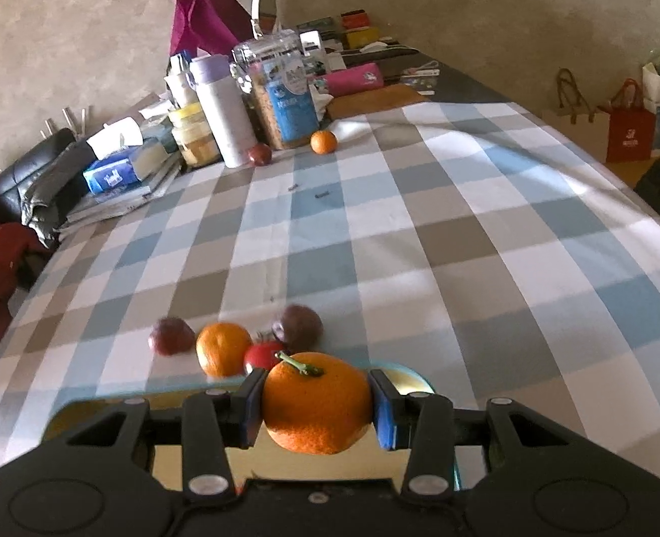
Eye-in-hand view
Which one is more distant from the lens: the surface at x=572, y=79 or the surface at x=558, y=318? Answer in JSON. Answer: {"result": "surface at x=572, y=79"}
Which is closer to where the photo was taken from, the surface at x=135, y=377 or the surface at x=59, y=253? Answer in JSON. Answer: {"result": "surface at x=135, y=377"}
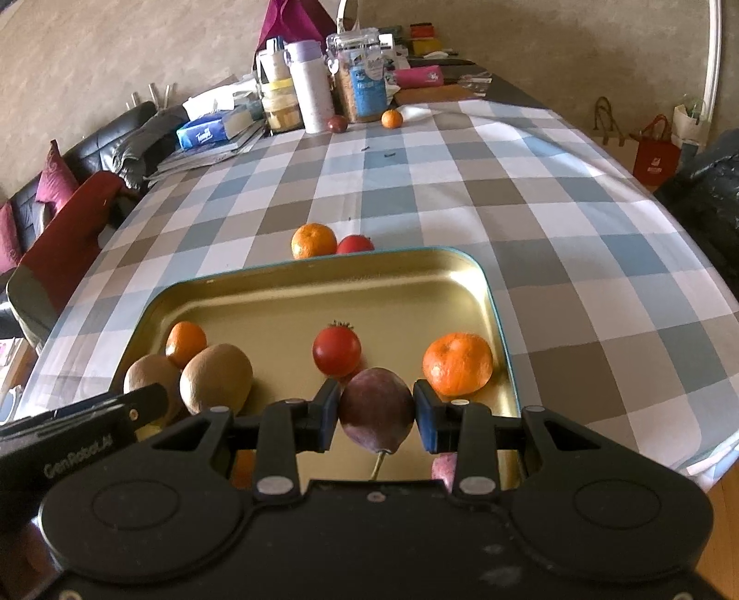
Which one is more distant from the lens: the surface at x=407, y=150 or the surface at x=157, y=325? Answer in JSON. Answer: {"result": "surface at x=407, y=150"}
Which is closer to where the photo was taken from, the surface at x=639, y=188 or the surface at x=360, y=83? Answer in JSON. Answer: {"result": "surface at x=639, y=188"}
